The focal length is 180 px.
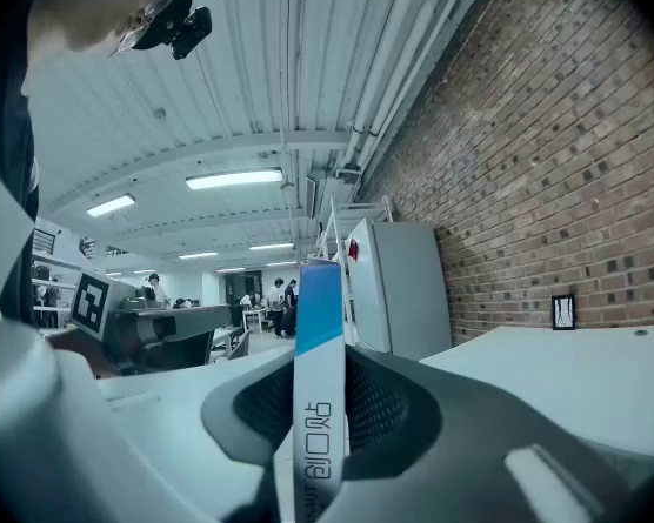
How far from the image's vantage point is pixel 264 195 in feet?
9.47

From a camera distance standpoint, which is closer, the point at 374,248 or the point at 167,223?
the point at 374,248

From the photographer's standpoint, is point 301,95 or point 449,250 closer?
point 449,250

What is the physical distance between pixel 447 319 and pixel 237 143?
256.4 centimetres

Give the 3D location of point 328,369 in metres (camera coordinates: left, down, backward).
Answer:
(-0.001, 0.053, -0.079)

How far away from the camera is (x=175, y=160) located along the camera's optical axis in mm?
1522

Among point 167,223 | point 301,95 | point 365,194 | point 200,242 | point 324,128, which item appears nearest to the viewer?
point 301,95

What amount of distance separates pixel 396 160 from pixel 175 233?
14.652ft

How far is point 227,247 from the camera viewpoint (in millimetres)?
3989

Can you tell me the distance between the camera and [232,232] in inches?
144.83

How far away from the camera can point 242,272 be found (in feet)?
13.71

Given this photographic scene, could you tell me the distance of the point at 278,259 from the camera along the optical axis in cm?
419.2

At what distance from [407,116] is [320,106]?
2.881 feet

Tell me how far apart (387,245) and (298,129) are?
1708 millimetres

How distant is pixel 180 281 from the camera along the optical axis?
401.8 centimetres

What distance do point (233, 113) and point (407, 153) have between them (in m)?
1.78

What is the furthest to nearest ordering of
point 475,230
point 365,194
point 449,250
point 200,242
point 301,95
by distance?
1. point 200,242
2. point 365,194
3. point 301,95
4. point 449,250
5. point 475,230

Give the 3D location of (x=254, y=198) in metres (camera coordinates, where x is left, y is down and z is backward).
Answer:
(1.278, -1.121, -2.910)

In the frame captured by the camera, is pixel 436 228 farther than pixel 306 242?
No

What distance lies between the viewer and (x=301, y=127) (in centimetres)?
172.0

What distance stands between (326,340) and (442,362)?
2.556ft

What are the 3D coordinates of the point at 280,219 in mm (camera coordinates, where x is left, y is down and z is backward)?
(922, -841, -3406)

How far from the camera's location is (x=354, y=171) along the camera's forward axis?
6.661ft
